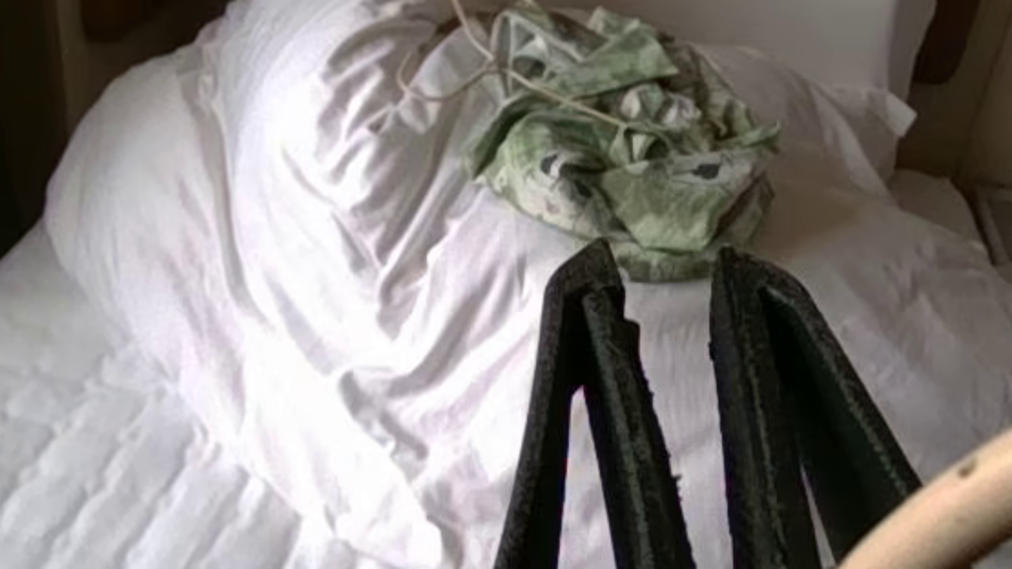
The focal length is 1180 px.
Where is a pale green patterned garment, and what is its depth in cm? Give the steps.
Pixel: (624, 146)
Edges: (494, 62), (760, 222)
Span in pixels = sqrt((760 - 494)^2 + (222 - 62)^2) = 310 px
Physical span ≈ 26.7 cm
Depth = focal length * physical span / span in pixels = 1180 * 26.7 / 310 = 101.6 cm
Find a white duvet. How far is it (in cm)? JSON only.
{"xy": [323, 301], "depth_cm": 102.4}
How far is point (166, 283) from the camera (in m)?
1.148
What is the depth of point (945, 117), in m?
1.738
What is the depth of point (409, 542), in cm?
98.9
